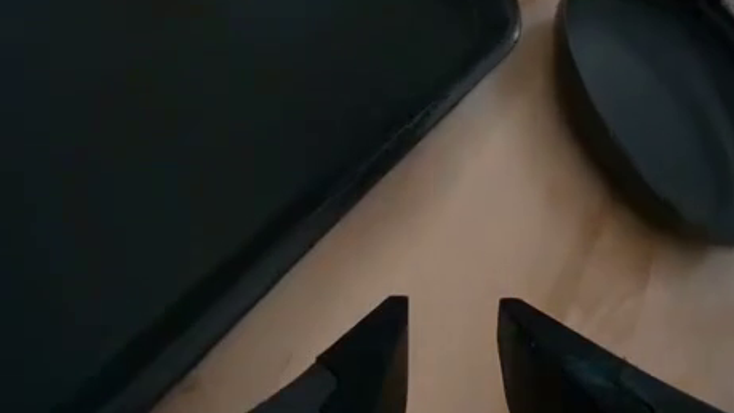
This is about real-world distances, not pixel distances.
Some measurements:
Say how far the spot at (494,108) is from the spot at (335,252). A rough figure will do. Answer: Looks like 15 cm.
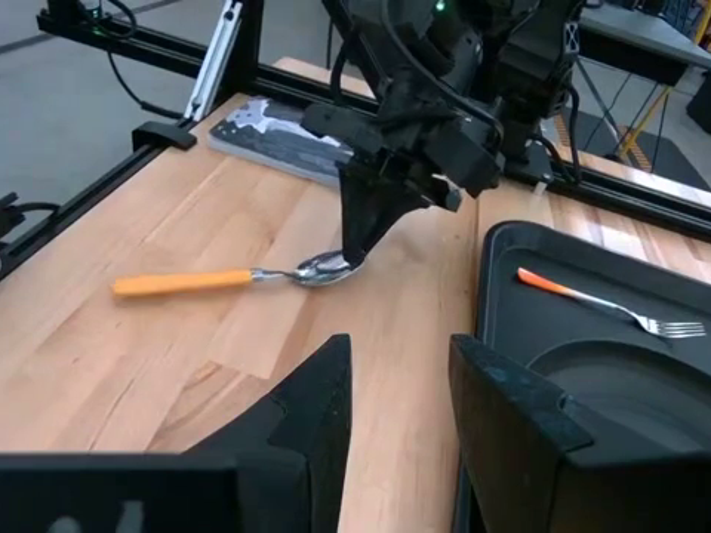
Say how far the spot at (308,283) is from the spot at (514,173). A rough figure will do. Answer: Looks like 36 cm.
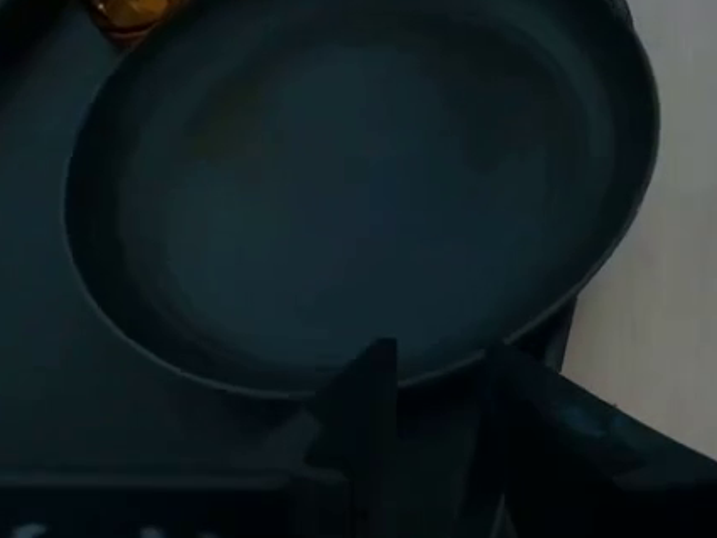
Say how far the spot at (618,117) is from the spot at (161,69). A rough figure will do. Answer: Looks like 21 cm.
